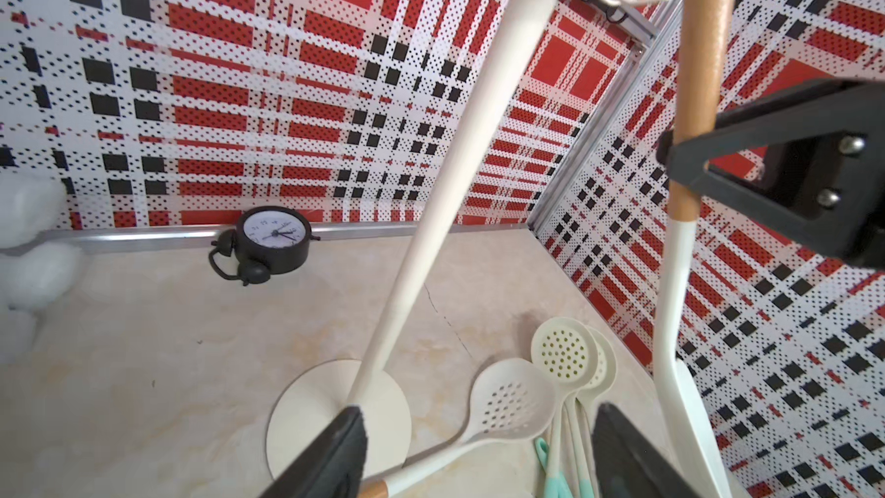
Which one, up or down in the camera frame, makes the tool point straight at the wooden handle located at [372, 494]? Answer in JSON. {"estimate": "down"}
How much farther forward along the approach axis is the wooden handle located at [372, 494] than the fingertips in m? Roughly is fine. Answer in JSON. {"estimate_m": 0.11}
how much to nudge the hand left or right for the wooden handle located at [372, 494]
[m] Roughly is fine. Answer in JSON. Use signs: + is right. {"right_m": -0.10}
